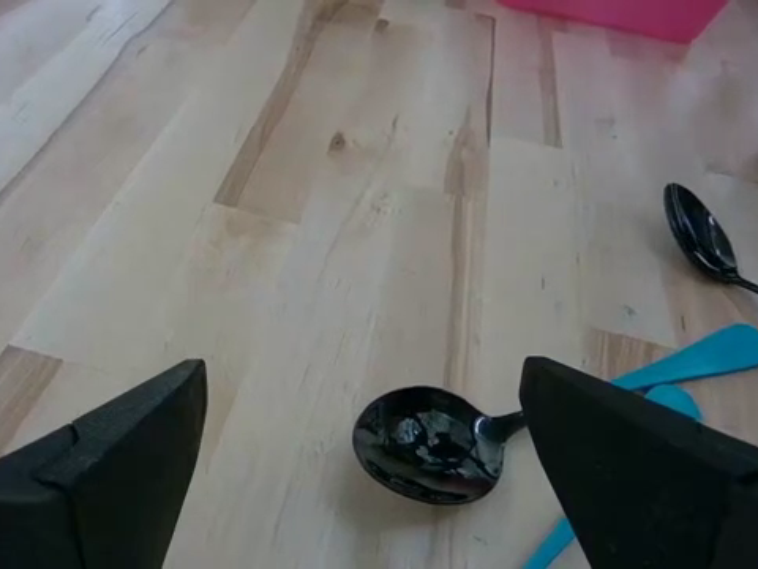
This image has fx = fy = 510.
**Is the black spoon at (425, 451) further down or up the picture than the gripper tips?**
down

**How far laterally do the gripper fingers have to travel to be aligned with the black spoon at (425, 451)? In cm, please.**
2.2 right

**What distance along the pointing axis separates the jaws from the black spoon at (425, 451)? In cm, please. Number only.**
3.2

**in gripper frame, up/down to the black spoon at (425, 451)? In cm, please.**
4.3 down

